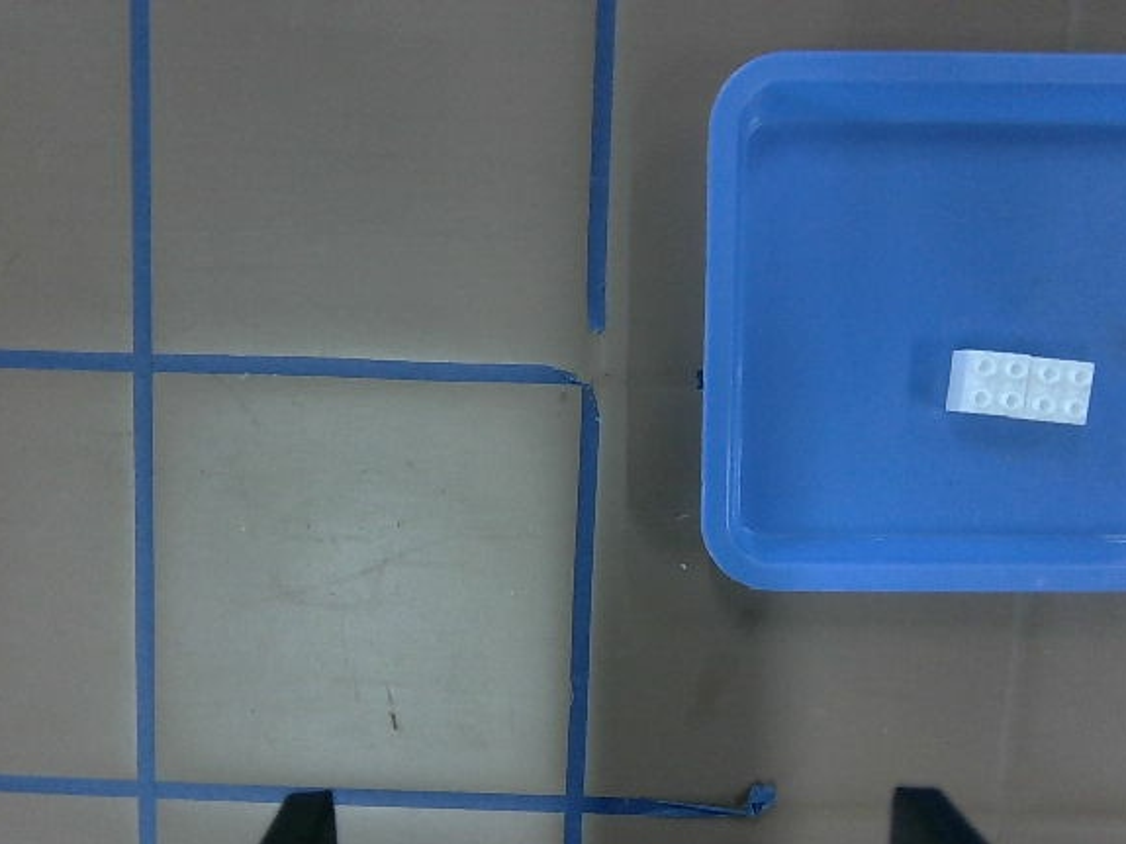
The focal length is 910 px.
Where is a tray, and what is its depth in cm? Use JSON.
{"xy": [739, 551], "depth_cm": 46.3}
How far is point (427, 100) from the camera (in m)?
0.475
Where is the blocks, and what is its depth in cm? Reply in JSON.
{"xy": [1023, 384], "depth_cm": 46.3}
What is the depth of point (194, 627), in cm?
50.6
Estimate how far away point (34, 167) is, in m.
0.481
